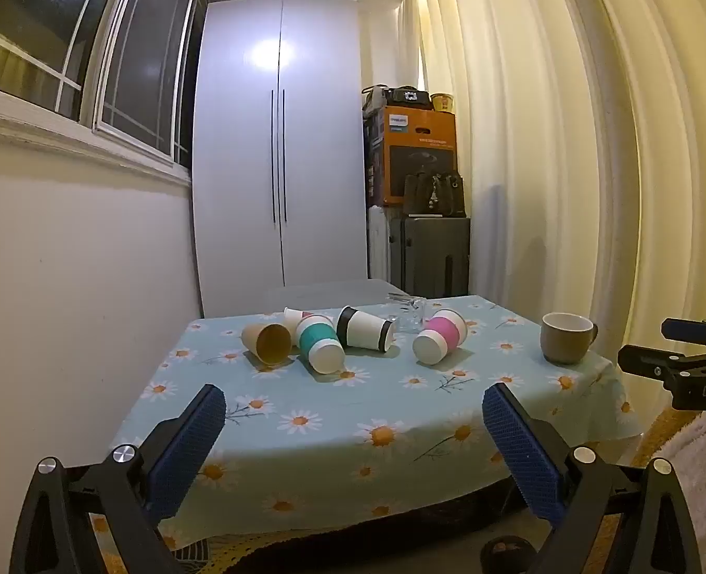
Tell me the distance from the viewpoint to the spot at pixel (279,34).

1.506 meters.

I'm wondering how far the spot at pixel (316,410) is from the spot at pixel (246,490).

0.140 meters.

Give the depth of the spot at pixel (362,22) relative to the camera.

1.714 meters.

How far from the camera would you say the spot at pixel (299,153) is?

1.714 meters.

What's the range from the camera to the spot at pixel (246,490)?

0.308 meters.

